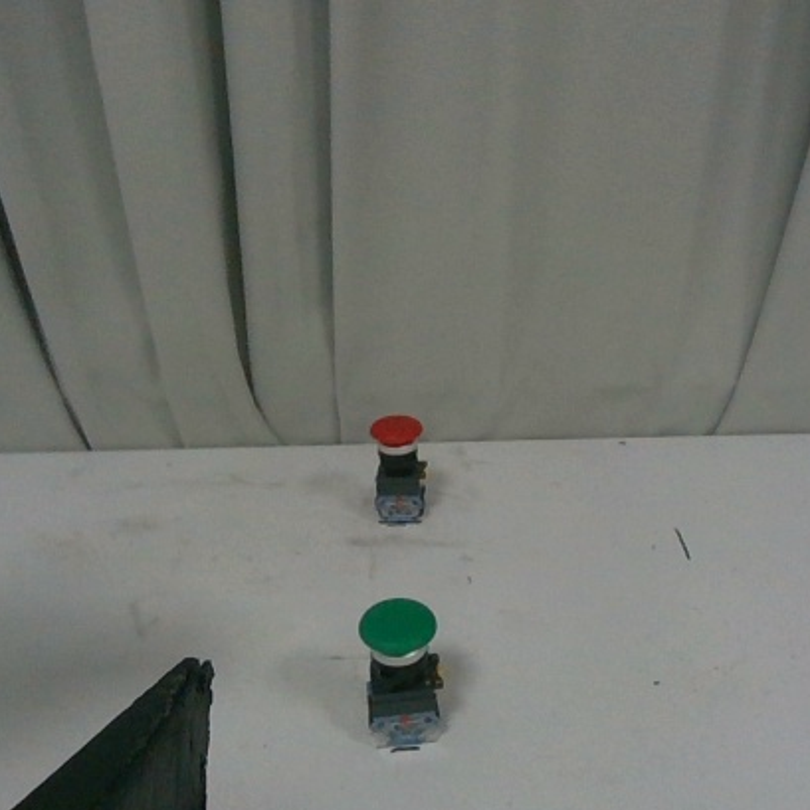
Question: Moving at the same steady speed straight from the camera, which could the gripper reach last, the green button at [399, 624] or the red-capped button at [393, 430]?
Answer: the red-capped button

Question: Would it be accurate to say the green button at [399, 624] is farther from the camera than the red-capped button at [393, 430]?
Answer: no

